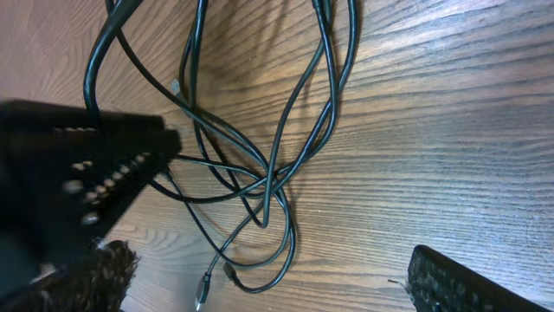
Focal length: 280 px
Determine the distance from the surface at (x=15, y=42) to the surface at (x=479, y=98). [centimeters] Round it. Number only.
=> 72
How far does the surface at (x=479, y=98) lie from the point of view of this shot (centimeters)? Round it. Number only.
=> 14
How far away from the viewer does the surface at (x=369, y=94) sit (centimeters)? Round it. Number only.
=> 17
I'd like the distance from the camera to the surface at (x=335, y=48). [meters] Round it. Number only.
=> 0.18
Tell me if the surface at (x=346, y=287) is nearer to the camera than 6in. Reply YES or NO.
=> NO
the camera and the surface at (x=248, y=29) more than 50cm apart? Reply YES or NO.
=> NO
